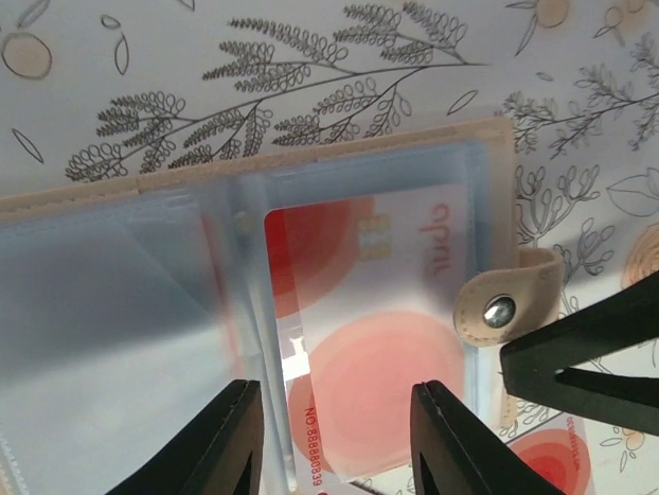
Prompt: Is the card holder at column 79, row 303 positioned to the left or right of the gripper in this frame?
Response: left

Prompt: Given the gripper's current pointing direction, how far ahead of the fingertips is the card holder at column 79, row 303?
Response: about 0.8 inches

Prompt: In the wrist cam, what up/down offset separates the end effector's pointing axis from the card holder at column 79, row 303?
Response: up: 0.4 inches

